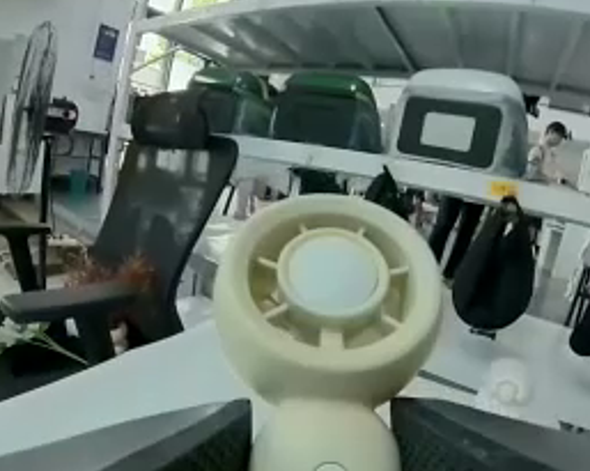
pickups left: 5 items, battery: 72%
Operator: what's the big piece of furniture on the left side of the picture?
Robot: it's a black office chair with a mesh back.
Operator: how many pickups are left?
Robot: there are 5 items left to pick up.
Operator: What depth does the camera see the fan at (320, 435) at in mm? Return JSON.
Robot: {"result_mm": 78}
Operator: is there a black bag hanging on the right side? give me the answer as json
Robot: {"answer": true}
Operator: Please compute the straight-line distance between the fan at (320, 435) and the spot at (462, 122). I need it in mm. Return JSON.
Robot: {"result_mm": 788}
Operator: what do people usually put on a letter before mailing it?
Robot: a postage stamp
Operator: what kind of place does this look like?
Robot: it looks like a workshop or lab space with white tables and metal shelving.
Operator: distance from camera to the spot at (237, 120) in mm? Return JSON.
Robot: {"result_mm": 1092}
